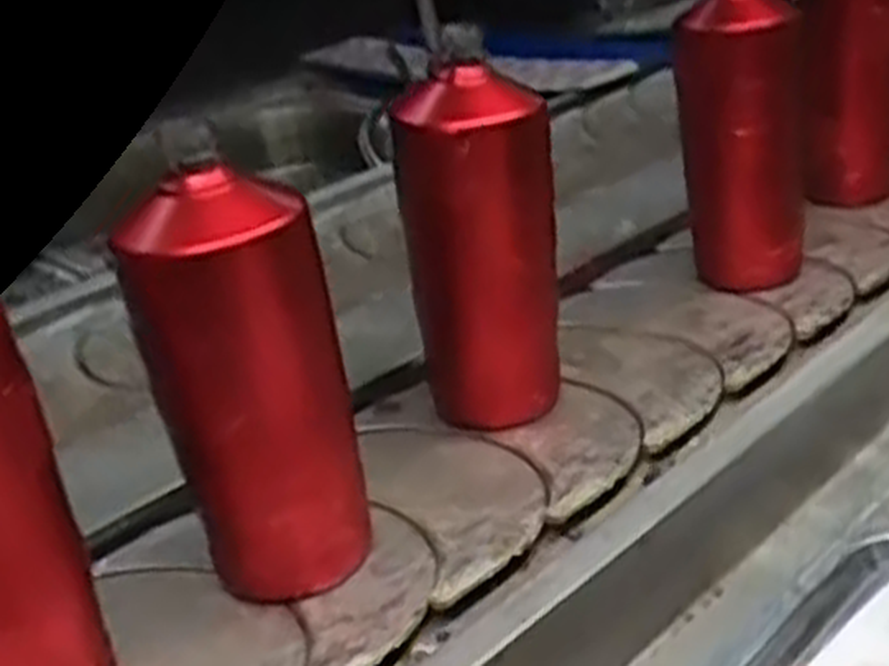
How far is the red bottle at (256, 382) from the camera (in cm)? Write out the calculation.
Edge pixels: (194, 164), (309, 596)
Physical size ≈ 20.0 cm
Size in pixels = √((309 - 194)² + (596 - 164)²) = 447 px
Focal length ≈ 1210 px
Depth = focal length · physical size / size in pixels = 1210 · 20.0 / 447 = 54.1 cm
